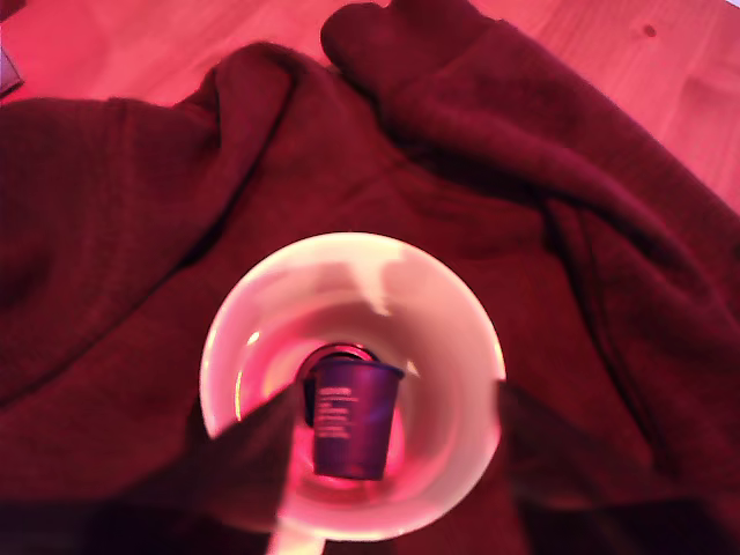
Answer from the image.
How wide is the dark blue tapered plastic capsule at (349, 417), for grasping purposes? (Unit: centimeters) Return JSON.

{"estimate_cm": 2.7}

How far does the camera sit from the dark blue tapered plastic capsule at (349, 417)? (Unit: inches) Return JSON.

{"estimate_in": 6.8}

